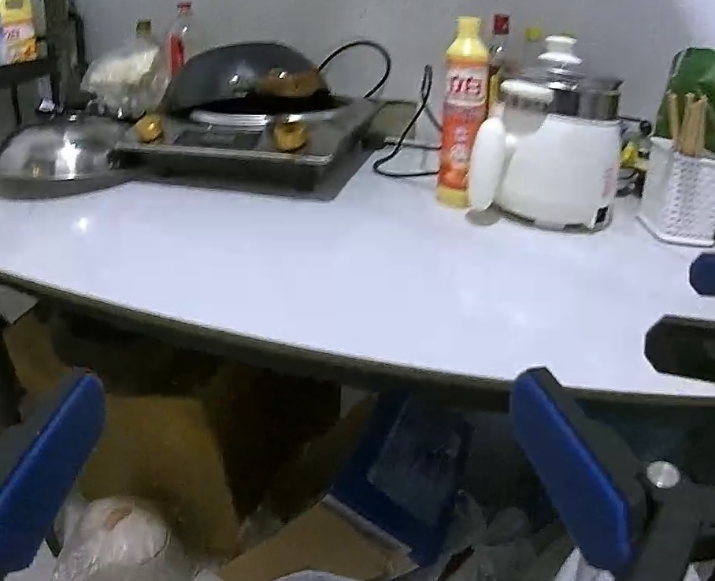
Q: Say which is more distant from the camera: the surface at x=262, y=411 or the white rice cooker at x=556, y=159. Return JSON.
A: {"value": "surface at x=262, y=411"}
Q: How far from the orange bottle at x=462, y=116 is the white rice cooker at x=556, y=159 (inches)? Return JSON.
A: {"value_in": 4.9}
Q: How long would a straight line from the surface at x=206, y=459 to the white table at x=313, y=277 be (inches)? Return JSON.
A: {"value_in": 16.4}
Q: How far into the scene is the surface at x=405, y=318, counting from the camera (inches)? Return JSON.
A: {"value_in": 15.0}
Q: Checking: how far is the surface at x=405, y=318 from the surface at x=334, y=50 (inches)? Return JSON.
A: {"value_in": 28.2}
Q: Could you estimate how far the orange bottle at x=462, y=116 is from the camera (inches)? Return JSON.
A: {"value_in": 21.3}
